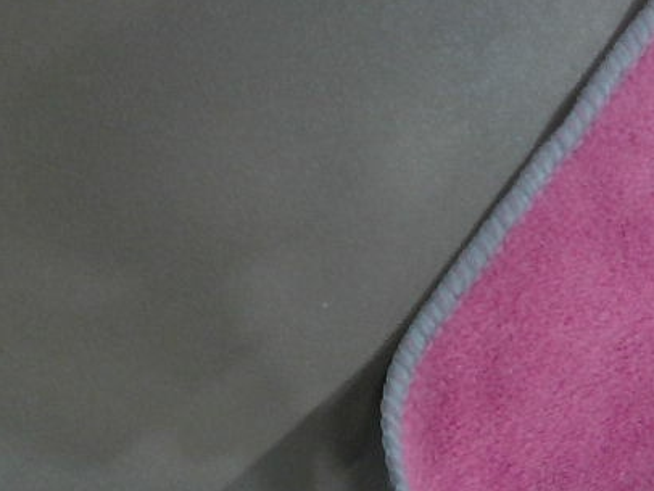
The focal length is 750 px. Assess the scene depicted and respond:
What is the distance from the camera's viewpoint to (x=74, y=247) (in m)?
0.152

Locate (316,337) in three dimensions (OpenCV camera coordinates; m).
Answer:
(-0.002, 0.022, 0.177)

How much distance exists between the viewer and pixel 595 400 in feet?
0.693

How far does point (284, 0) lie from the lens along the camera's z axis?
15.5cm

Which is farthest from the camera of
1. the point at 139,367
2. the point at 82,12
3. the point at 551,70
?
the point at 551,70

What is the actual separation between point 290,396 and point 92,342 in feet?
0.155

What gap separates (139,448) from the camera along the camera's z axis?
0.550ft

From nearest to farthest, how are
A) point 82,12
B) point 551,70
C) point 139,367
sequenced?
1. point 82,12
2. point 139,367
3. point 551,70

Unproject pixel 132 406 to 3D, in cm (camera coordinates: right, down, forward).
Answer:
(-4.2, 3.5, 16.5)

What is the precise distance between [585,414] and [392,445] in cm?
6.2

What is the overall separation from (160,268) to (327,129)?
4.7 centimetres

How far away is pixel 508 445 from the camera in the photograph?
0.203m

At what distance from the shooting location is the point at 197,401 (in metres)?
0.170

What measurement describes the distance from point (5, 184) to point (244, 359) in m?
0.062

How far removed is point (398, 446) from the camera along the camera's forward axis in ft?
0.624

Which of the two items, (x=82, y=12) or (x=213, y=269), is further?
(x=213, y=269)

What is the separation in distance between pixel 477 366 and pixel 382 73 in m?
0.080

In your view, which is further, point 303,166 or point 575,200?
point 575,200

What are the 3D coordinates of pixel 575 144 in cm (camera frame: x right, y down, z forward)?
(6.4, -2.6, 19.0)

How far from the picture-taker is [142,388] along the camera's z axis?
6.48 inches

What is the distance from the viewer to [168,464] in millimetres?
171

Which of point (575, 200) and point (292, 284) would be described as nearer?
point (292, 284)

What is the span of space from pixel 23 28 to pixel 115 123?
2.3 centimetres
